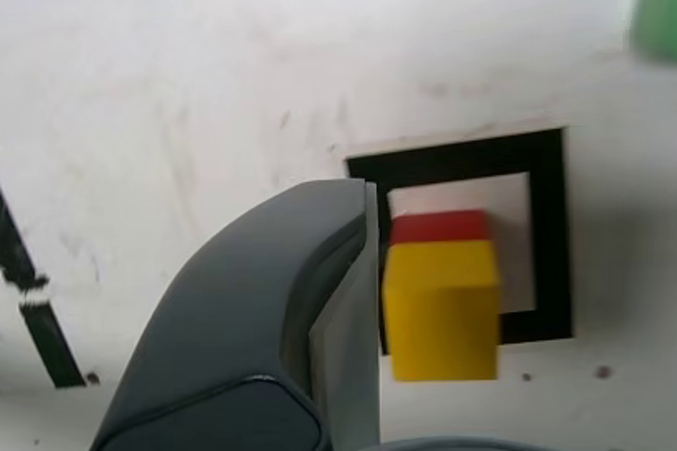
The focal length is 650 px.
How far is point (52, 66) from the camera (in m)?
0.286
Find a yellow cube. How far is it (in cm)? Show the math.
Position in the image: (441, 291)
Edge pixels: (439, 241), (442, 379)
Span in pixels = sqrt((442 - 439)**2 + (379 - 241)**2) = 138 px
Real span ~ 5.6 cm
Distance from the camera = focal length * real span / span in pixels = 650 * 5.6 / 138 = 26.4 cm
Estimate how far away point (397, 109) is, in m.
0.279
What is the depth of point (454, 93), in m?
0.273
